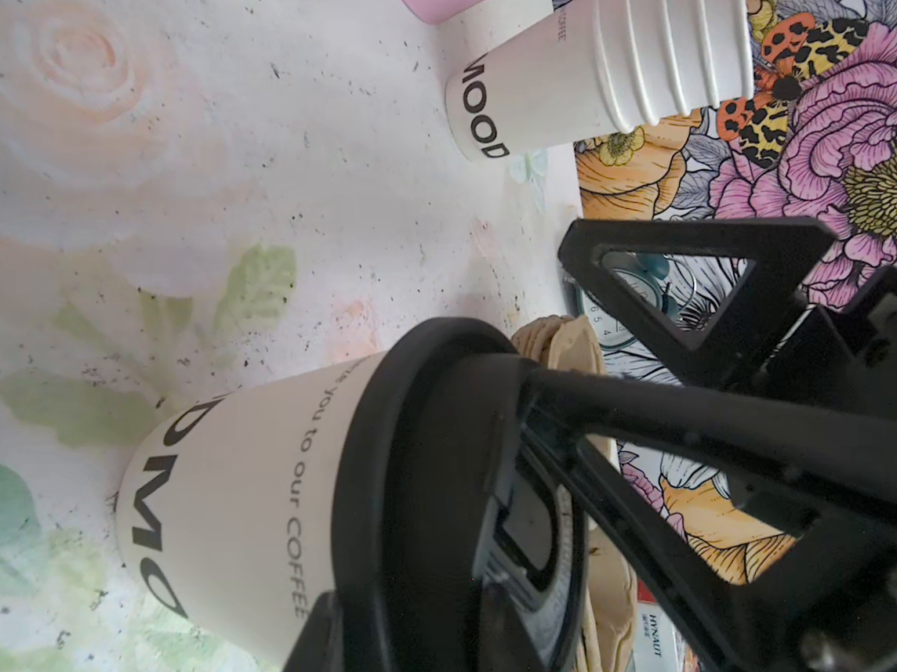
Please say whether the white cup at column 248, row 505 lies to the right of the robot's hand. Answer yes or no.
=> No.
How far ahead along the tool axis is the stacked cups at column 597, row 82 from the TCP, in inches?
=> 10.9
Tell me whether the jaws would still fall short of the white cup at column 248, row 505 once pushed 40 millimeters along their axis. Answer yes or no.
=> No.
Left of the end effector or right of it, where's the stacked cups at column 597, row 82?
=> right
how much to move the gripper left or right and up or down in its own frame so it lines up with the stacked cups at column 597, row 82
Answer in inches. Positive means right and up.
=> 4.3, 2.6
